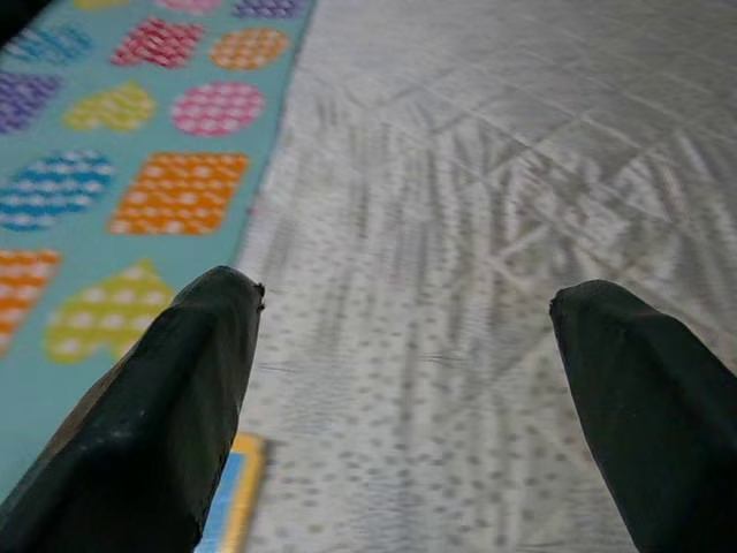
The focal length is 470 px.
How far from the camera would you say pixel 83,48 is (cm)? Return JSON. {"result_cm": 79.0}
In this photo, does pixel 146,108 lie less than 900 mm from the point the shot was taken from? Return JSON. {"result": true}
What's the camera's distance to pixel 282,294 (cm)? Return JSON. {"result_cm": 47.9}
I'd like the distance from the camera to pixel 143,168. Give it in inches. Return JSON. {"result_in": 23.8}
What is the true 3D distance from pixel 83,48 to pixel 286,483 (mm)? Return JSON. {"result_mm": 805}
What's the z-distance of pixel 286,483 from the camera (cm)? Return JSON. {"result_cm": 36.9}
